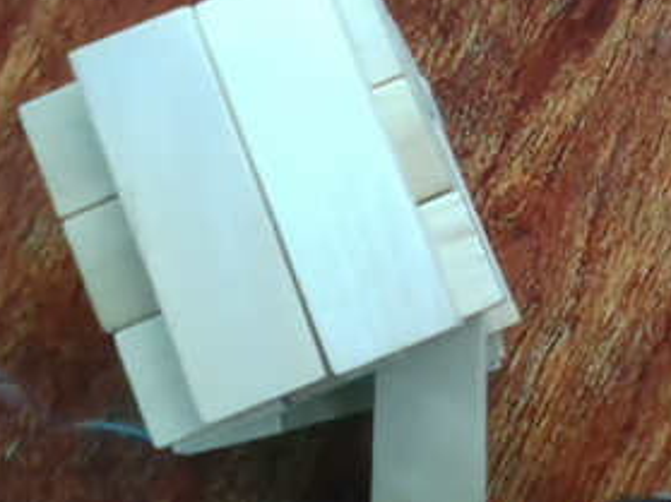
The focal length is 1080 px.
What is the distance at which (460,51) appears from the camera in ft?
1.008

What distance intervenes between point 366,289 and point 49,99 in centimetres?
7.9

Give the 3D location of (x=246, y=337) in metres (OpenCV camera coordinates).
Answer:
(-0.016, 0.016, 0.208)

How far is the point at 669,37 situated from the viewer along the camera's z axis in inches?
11.64

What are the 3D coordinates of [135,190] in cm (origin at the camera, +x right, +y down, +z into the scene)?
(-3.7, -1.2, 21.4)

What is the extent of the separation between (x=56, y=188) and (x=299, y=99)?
0.184 feet

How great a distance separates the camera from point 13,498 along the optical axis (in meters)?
0.325

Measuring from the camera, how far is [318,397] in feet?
0.852

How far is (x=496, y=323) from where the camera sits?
10.04 inches

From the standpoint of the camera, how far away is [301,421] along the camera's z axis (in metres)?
0.267

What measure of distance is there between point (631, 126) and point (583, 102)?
0.015m

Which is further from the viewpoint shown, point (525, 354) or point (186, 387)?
point (525, 354)

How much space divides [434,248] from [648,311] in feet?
0.366

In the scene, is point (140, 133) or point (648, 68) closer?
point (140, 133)

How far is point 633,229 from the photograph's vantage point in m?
0.295

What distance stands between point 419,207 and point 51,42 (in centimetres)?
16.0

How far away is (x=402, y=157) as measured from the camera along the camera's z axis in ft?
0.709

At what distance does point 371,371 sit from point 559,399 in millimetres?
83

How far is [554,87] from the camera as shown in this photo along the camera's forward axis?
30.1 centimetres

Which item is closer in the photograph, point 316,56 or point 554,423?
point 316,56

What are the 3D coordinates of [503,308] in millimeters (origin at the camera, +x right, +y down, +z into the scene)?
(40, 14, 257)
